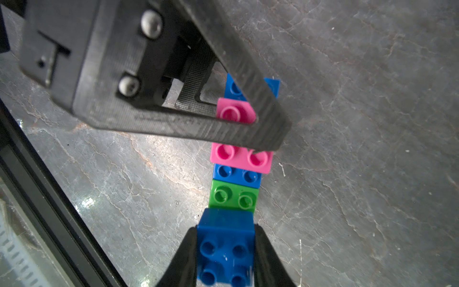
Looking at the image, the pink brick at (x=235, y=157) is positioned relative to the blue toy block at (x=225, y=226) in this vertical direction: up.
the on-screen vertical direction for getting the square blue brick at (x=230, y=174) to the blue toy block at (x=225, y=226) is down
